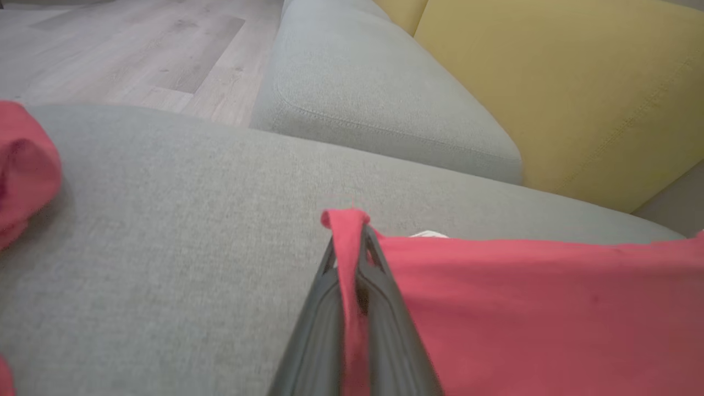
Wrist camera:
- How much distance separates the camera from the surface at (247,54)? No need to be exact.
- approx. 139 cm
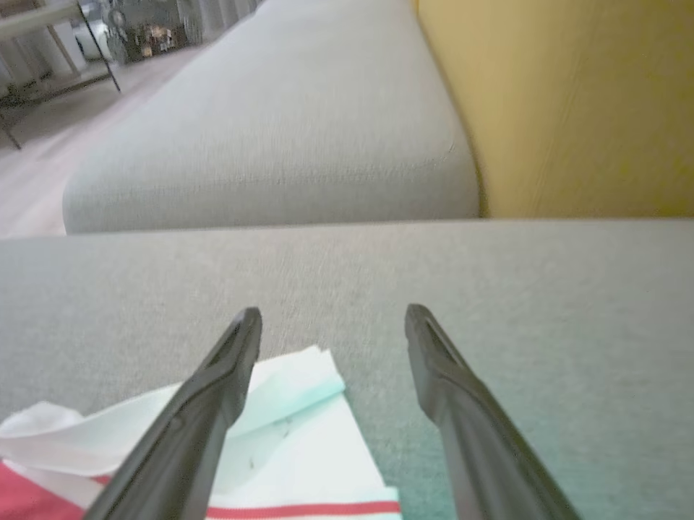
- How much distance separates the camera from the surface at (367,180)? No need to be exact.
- approx. 41 cm
